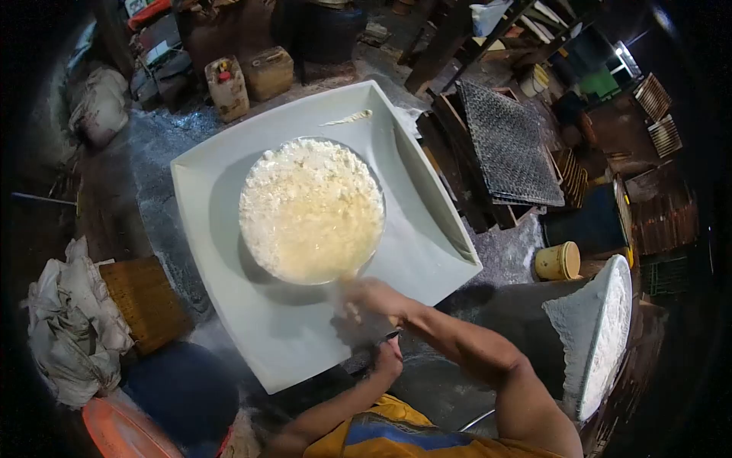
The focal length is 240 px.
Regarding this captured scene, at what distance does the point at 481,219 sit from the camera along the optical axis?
87.6 centimetres

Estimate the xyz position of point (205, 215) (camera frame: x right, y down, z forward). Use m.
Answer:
(-0.353, -0.038, 0.418)

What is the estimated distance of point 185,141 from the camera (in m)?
1.212

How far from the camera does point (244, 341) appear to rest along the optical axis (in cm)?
37.5

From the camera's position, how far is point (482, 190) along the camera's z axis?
2.672 feet

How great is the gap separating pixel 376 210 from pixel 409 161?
0.514ft

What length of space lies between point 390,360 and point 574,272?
2264 millimetres

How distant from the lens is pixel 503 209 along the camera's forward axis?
0.755 metres

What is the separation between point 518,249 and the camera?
1.861 meters

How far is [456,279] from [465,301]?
1.243 m

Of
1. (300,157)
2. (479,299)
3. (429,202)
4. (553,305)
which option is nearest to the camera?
(300,157)

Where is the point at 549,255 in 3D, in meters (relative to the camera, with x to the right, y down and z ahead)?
(1.699, 0.212, 1.732)

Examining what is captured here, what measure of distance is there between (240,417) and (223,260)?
4.147 feet

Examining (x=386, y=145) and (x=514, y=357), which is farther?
(x=386, y=145)

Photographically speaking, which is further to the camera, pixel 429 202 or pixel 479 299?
pixel 479 299

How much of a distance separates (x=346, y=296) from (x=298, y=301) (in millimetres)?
137

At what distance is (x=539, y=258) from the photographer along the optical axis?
1.875m

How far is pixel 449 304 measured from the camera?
4.876ft

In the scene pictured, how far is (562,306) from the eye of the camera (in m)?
0.808

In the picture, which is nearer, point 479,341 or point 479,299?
point 479,341

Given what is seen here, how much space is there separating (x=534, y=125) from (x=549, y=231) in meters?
1.572

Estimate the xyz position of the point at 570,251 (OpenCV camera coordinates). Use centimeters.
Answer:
(181.1, 16.9, 153.3)

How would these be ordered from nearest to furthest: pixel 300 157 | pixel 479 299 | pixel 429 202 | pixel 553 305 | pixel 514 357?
1. pixel 514 357
2. pixel 300 157
3. pixel 429 202
4. pixel 553 305
5. pixel 479 299
